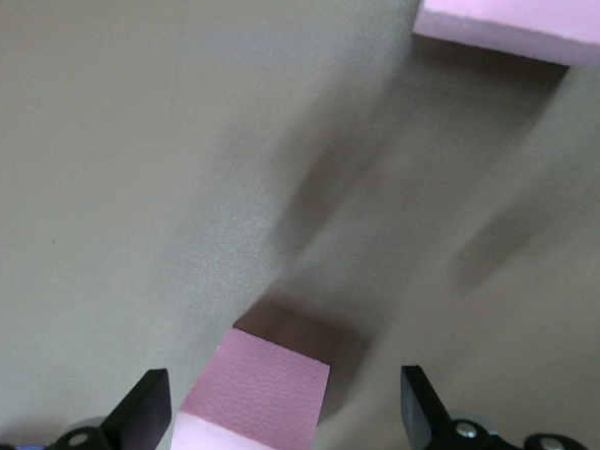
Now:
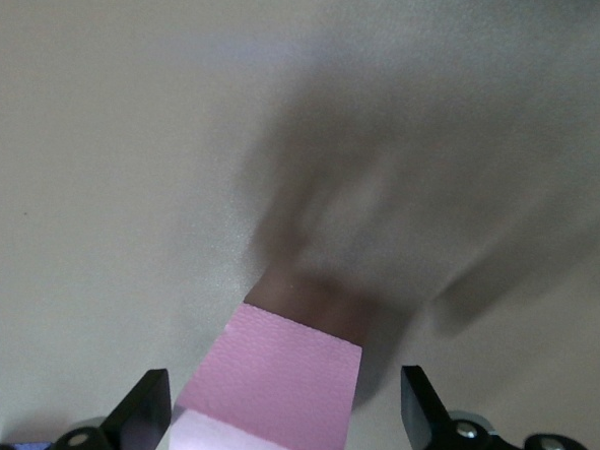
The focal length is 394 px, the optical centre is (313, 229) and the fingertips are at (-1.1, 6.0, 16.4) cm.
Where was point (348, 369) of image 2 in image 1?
[318, 383]
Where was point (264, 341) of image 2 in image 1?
[249, 360]
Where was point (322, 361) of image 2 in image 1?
[297, 377]
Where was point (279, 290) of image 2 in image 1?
[262, 318]
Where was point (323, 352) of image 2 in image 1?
[297, 370]
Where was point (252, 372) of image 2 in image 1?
[239, 385]
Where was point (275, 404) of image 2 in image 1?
[260, 413]
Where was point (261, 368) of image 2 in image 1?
[247, 382]
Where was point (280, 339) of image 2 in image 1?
[263, 359]
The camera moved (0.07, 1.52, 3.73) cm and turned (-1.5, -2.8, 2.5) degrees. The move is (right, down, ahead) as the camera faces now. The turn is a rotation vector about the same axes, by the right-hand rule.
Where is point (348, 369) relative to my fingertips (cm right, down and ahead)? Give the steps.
In image 1: (318, 383)
Lens distortion: small
Corrected for the turn = (318, 383) rotated by (1.5, 2.8, -2.5) degrees = (344, 371)
Shift in x = 344 - 348 = -4 px, too small to triangulate
Depth by eye ≈ 16.2 cm
Right of the camera = (x - centre x) × depth / focal length = (348 - 313) × 16.2 / 394 = 1.4 cm
Down from the camera = (y - centre y) × depth / focal length = (369 - 229) × 16.2 / 394 = 5.8 cm
Offset = (right, down, depth) - fingertips = (1.4, 5.8, 16.2) - (-1.1, 6.0, 16.4) = (2.5, -0.2, -0.2) cm
Would closing now pinch that exact spot? maybe
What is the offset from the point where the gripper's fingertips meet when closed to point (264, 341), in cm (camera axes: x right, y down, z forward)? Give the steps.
In image 1: (249, 360)
Lens distortion: small
Corrected for the turn = (249, 360) rotated by (1.5, 2.8, -2.5) degrees = (275, 350)
Shift in x = 275 - 264 = 11 px
Pixels from centre = 275 - 313 = -38 px
Depth = (focal length × move right - pixels from centre × move ahead) / shift = (394 × 0.07 - (-38) × 3.73) / 11 = (27.58 - (-141.74)) / 11 = 169.32 / 11 = 15.4 cm
Right of the camera = (x - centre x) × depth / focal length = (264 - 313) × 15.4 / 394 = -1.9 cm
Down from the camera = (y - centre y) × depth / focal length = (341 - 229) × 15.4 / 394 = 4.4 cm
Offset = (right, down, depth) - fingertips = (-1.9, 4.4, 15.4) - (-1.1, 6.0, 16.4) = (-0.8, -1.6, -1.0) cm
Would closing now pinch that exact spot? maybe
